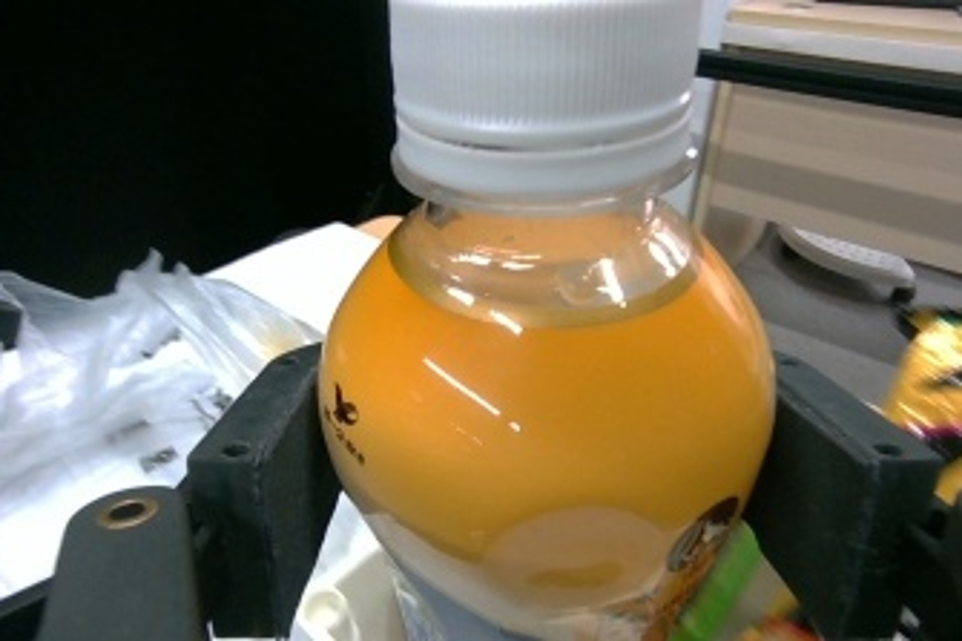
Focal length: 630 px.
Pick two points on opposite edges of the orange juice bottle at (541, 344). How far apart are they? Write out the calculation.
Physical size ≈ 5.3 cm
Opposite edges: (325, 344), (765, 344)
Size in pixels = 765 − 325 = 440 px
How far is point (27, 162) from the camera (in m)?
1.122
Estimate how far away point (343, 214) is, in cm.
171.7
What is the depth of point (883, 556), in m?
0.071
